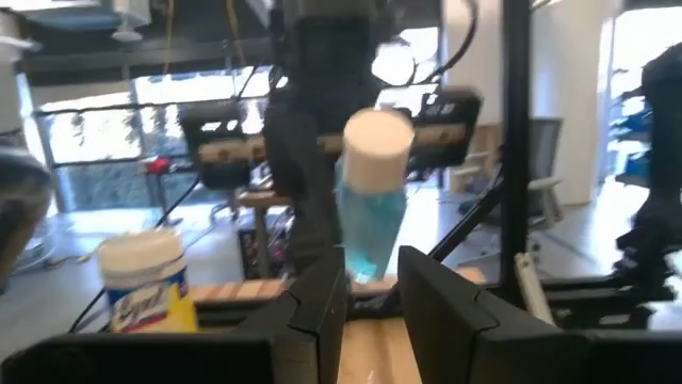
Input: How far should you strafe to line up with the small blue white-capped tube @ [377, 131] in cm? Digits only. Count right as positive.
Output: 0.1
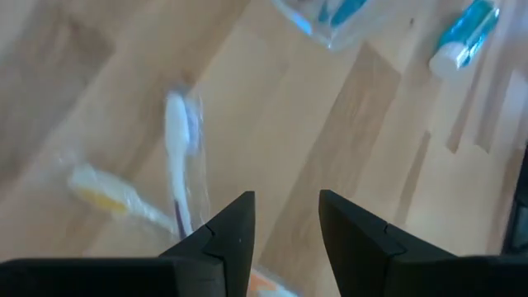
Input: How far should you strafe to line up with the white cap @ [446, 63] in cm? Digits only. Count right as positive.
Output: 14.6
